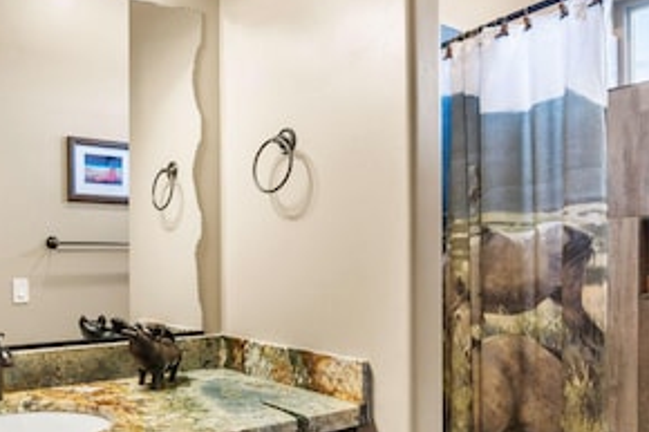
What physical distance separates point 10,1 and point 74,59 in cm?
22

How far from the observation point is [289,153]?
62.6 inches

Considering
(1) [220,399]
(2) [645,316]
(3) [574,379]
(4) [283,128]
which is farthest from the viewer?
(2) [645,316]

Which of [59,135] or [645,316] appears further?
[645,316]

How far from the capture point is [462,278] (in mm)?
2371

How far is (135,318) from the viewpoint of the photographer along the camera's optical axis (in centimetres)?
158

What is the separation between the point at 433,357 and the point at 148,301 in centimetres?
79

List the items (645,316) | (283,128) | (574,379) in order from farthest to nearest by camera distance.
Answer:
1. (645,316)
2. (574,379)
3. (283,128)

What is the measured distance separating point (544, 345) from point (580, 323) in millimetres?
135

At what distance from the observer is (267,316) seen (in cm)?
163

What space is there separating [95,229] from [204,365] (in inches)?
20.7

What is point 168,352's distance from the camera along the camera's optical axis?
142cm

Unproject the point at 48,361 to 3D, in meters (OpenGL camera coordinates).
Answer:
(-0.72, -0.38, -1.34)

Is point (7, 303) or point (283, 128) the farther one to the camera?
point (283, 128)

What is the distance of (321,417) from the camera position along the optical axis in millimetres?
1245

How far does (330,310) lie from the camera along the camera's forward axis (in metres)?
1.47

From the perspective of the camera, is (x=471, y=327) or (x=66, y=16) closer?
(x=66, y=16)

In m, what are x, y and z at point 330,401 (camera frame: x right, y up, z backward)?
(0.00, -0.44, -1.36)

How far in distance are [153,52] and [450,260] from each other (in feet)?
4.51

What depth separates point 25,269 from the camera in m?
1.37

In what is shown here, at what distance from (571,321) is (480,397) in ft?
1.35

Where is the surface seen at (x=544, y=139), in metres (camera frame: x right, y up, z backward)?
(0.71, 0.25, -2.31)

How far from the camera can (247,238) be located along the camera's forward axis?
171 cm
